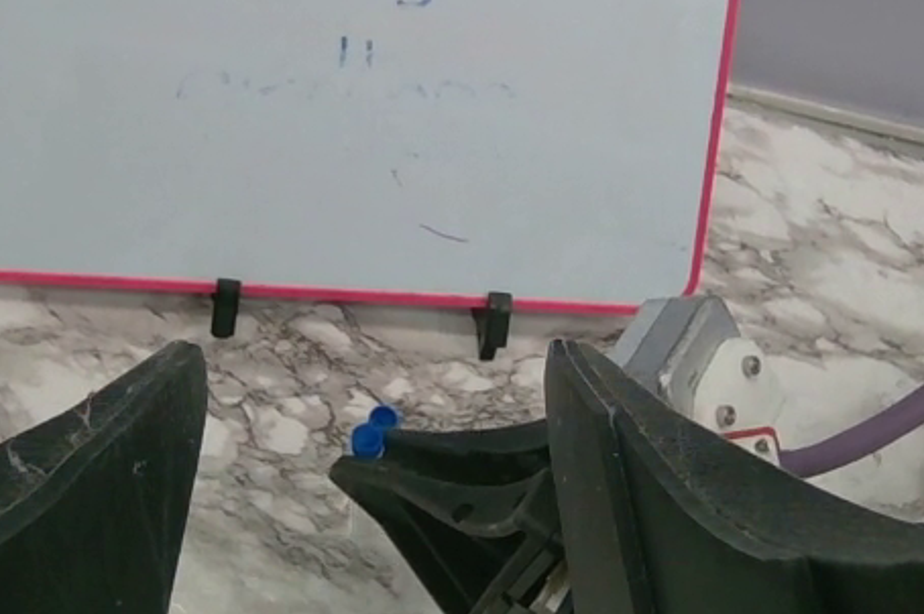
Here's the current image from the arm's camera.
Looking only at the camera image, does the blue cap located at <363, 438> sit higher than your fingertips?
nope
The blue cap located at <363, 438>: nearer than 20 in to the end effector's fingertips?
yep
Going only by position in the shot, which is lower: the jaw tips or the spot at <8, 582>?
the spot at <8, 582>
